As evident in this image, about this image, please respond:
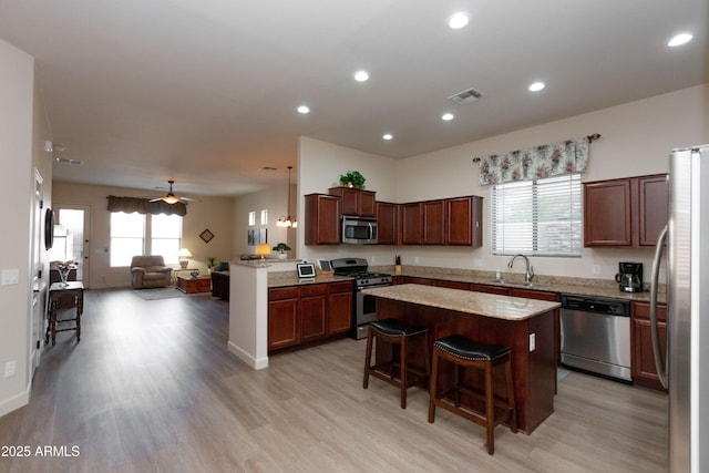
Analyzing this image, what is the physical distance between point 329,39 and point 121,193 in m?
9.82

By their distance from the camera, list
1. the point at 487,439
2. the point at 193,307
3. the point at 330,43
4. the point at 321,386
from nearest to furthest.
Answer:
the point at 487,439 < the point at 330,43 < the point at 321,386 < the point at 193,307

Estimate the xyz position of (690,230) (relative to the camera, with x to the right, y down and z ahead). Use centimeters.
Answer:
(136, -2, 136)

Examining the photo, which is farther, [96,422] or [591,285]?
[591,285]

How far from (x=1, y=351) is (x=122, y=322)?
321 cm

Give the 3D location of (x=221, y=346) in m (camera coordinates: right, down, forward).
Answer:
(-1.77, 1.45, 4.44)

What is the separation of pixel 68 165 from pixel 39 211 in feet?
14.3

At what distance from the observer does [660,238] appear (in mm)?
1481

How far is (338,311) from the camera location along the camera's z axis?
463 centimetres

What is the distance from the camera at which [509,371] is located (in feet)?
7.79

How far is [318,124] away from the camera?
177 inches

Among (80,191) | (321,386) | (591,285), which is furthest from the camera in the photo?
(80,191)

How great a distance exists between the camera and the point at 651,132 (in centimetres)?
358

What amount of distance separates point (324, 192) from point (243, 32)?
2820 millimetres

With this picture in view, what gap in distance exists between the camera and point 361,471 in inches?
80.7

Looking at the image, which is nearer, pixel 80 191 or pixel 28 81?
pixel 28 81

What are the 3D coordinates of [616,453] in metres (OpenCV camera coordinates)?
(1.74, 1.44, 2.22)

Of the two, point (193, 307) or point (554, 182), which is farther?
point (193, 307)

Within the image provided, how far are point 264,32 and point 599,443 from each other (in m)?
3.83

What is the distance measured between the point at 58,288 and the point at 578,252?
22.7ft

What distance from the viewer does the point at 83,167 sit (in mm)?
7211

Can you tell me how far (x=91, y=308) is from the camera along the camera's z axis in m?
6.79

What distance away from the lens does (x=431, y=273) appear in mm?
5574
